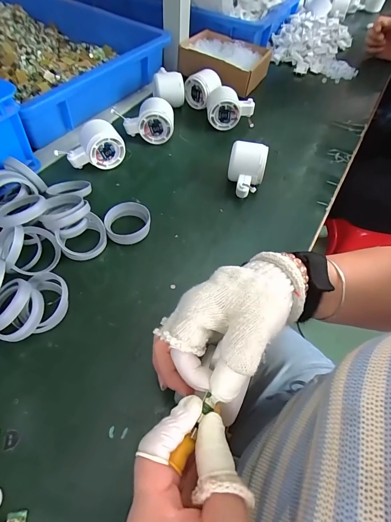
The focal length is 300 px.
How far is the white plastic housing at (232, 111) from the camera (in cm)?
56.0
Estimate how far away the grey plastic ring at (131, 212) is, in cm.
40.8
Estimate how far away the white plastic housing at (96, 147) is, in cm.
47.3
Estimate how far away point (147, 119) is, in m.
0.497
